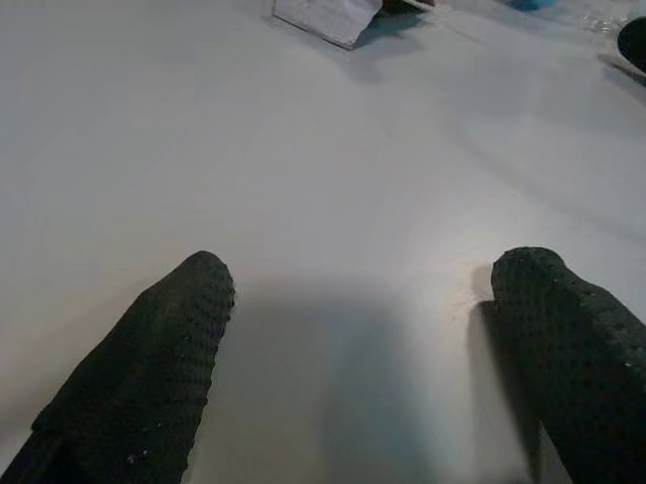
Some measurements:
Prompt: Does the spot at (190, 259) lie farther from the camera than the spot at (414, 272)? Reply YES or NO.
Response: NO.

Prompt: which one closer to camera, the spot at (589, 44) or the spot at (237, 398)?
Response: spot at (237, 398)

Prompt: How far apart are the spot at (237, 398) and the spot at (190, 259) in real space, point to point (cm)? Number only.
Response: 3

